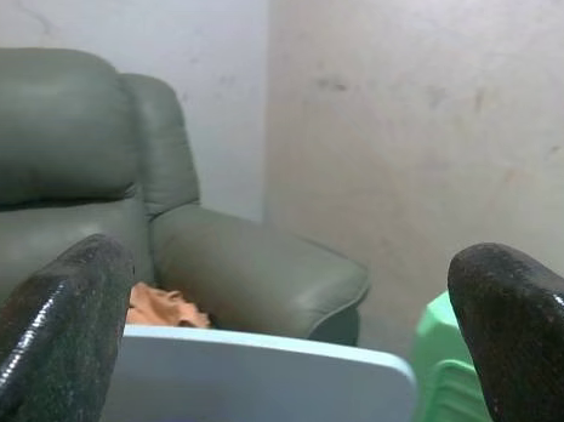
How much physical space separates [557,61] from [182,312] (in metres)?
0.799

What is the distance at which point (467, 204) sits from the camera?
1050 mm

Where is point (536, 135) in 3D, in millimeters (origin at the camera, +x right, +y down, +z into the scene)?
(463, -138, 932)

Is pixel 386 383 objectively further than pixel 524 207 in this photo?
No

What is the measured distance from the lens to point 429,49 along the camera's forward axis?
109.0cm

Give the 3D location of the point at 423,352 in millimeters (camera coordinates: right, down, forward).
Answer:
(215, 215, 753)

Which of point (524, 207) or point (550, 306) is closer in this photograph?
point (550, 306)

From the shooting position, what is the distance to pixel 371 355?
0.531 meters

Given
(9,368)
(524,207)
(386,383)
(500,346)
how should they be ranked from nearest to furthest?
(9,368) < (500,346) < (386,383) < (524,207)

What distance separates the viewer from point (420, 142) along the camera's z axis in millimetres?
1133

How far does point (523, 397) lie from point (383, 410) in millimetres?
492

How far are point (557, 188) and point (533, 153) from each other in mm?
77

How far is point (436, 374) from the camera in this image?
737mm

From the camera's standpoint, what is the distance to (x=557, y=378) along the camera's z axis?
0.226ft

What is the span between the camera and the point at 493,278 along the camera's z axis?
86mm

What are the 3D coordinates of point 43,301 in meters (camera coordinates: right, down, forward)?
(-0.033, 0.013, 0.066)

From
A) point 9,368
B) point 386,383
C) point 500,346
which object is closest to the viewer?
point 9,368

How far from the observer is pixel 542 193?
3.055 feet

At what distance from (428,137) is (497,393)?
1.086m

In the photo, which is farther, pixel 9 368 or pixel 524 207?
pixel 524 207

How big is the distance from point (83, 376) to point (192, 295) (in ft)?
3.098

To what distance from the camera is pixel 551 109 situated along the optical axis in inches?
35.82

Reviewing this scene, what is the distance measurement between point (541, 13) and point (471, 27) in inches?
5.15
